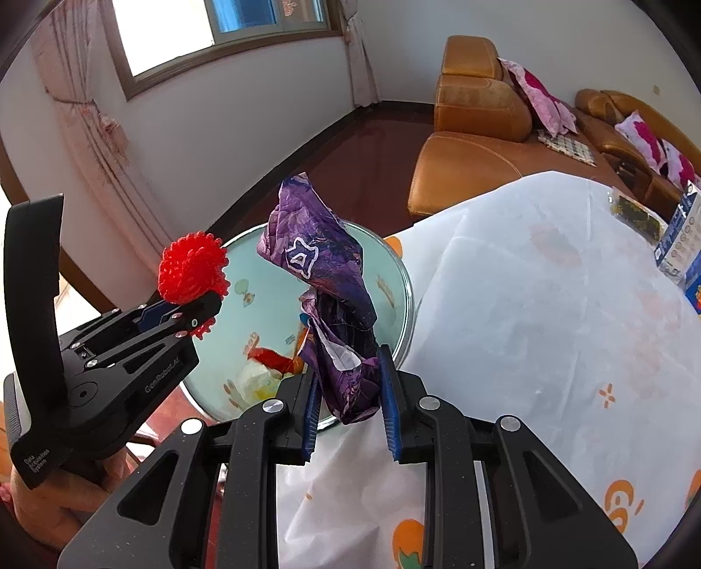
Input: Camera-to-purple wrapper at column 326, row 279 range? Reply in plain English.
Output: Looking through the camera, the purple wrapper at column 326, row 279 is about 0.12 meters away.
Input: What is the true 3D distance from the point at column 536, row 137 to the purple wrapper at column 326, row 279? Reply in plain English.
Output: The distance separating the point at column 536, row 137 and the purple wrapper at column 326, row 279 is roughly 1.36 meters.
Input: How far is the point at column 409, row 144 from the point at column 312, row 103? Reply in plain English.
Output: The estimated distance from the point at column 312, row 103 to the point at column 409, row 144 is 0.76 meters.
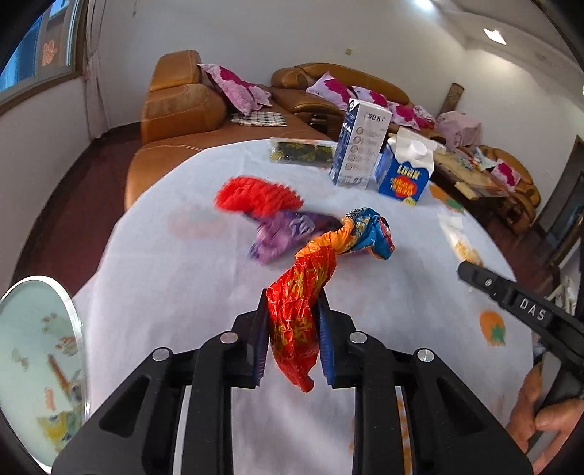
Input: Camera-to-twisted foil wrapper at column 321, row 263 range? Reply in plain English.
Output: Looking through the camera, the twisted foil wrapper at column 321, row 263 is about 0.11 meters away.
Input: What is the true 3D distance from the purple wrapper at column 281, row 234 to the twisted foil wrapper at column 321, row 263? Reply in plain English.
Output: The distance separating the purple wrapper at column 281, row 234 and the twisted foil wrapper at column 321, row 263 is roughly 0.09 meters.
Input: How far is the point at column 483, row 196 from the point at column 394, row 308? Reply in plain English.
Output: The estimated distance from the point at column 394, row 308 to the point at column 483, row 196 is 1.47 meters.
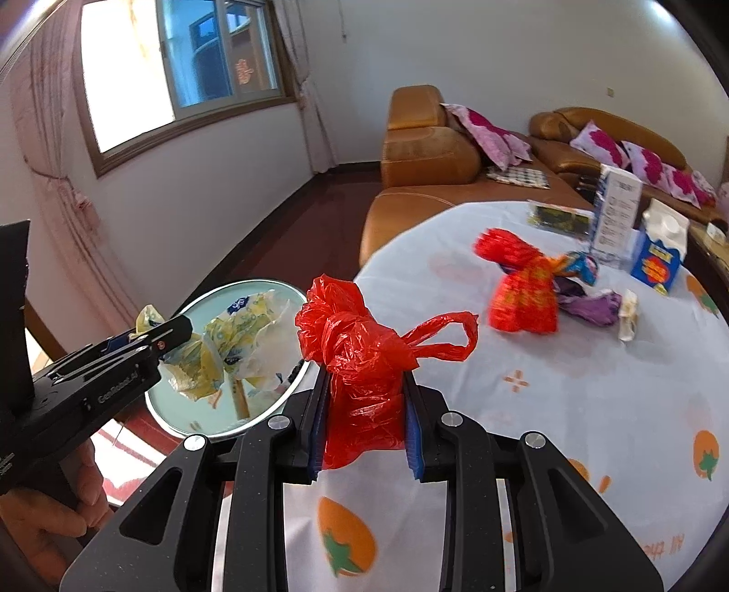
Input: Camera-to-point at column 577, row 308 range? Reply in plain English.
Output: Looking through the camera, the point at column 577, row 308 is about 0.21 meters away.
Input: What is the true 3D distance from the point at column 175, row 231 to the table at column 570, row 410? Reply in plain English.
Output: The distance separating the point at column 175, row 231 and the table at column 570, row 410 is roughly 1.48 meters.
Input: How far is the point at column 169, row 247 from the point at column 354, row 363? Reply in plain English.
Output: The estimated distance from the point at column 354, row 363 to the point at column 169, row 247 is 1.36 meters.
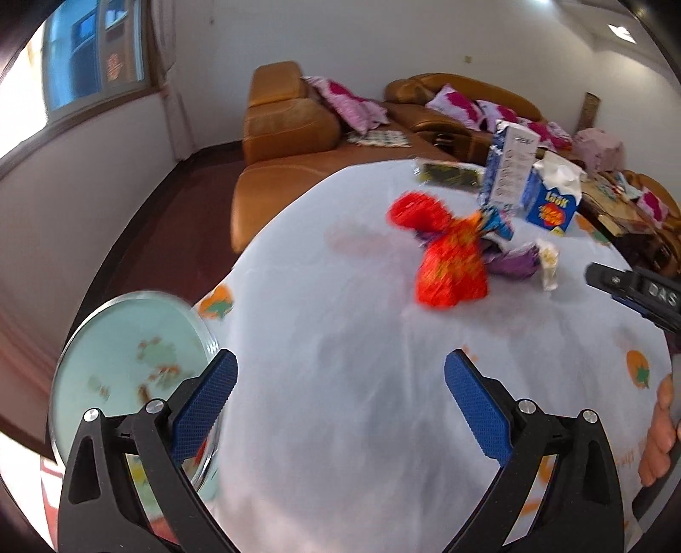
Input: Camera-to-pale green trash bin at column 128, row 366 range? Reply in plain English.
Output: Looking through the camera, the pale green trash bin at column 128, row 366 is about 0.23 meters away.
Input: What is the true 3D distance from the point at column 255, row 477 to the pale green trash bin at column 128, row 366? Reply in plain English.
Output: The distance separating the point at column 255, row 477 and the pale green trash bin at column 128, row 366 is roughly 0.25 meters.
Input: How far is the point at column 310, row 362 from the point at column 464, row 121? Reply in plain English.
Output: The estimated distance from the point at column 464, row 121 to the point at column 310, row 362 is 2.29 meters.
